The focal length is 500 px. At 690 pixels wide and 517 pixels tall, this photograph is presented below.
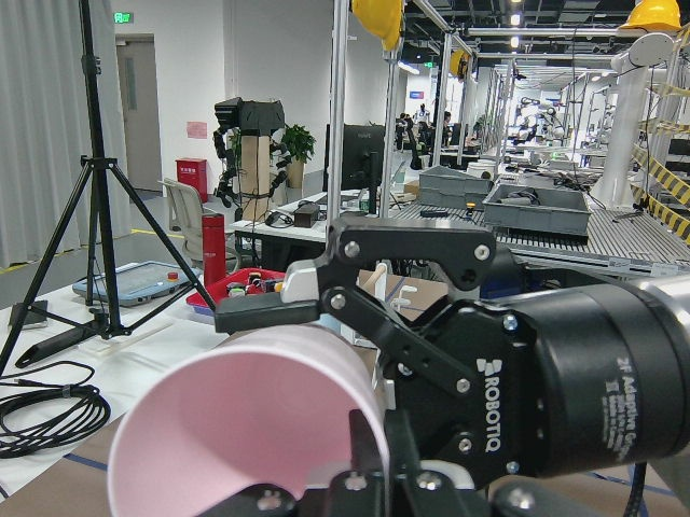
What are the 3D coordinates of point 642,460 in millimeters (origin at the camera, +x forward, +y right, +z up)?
(185, 109, -74)

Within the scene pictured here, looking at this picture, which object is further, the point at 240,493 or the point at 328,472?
the point at 328,472

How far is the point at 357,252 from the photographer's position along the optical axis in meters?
0.19

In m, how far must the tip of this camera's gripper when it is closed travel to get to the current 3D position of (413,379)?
0.03

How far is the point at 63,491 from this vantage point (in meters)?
0.60

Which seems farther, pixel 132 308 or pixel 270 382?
pixel 132 308

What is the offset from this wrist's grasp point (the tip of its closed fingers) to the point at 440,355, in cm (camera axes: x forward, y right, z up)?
(2.2, 2.1, 2.3)

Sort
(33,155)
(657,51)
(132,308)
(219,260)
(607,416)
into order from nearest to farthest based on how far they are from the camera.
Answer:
(607,416) < (132,308) < (219,260) < (657,51) < (33,155)

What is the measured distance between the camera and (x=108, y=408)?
87.6 centimetres

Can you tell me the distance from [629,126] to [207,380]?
3.04 meters

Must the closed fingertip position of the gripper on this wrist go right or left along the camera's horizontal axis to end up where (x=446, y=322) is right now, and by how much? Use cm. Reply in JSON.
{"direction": "right", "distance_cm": 2.5}

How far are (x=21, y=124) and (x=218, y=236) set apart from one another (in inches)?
124.28

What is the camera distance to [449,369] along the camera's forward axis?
0.602 feet

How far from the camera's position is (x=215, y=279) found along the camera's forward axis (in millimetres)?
1466

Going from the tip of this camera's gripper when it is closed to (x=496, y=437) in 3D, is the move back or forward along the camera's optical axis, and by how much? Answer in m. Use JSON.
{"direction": "forward", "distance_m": 0.032}

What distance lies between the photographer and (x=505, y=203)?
208.4 centimetres

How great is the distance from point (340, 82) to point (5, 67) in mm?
3350

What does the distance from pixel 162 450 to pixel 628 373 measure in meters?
0.16

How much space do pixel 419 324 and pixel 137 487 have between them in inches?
4.53

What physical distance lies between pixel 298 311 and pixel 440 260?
5.9 centimetres

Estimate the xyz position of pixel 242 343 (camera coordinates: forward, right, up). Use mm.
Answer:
(159, -34, -26)

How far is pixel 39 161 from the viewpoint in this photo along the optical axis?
3.83 meters

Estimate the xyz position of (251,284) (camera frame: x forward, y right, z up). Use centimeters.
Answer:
(143.3, -27.5, -6.9)

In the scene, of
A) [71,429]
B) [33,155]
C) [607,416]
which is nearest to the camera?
[607,416]

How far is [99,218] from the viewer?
3.378ft

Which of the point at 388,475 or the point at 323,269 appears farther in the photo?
the point at 323,269

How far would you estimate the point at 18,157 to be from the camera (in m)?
3.67
